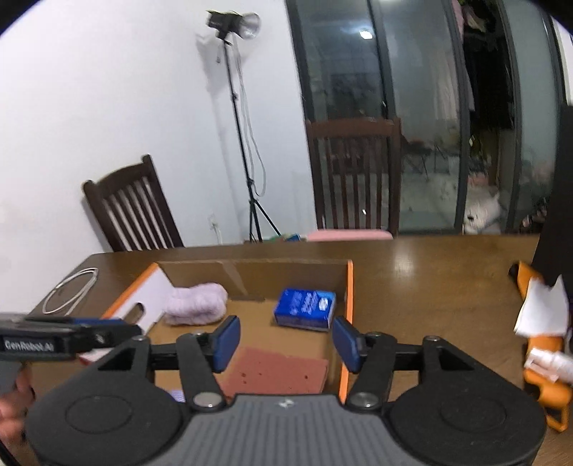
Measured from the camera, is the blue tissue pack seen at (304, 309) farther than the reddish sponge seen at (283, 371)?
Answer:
yes
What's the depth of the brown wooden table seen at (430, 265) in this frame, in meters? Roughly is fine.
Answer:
The brown wooden table seen at (430, 265) sits about 0.41m away.
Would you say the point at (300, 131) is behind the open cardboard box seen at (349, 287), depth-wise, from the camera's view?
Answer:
yes
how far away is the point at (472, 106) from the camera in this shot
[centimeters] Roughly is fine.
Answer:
Its depth is about 176cm.
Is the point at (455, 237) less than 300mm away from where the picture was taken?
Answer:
no
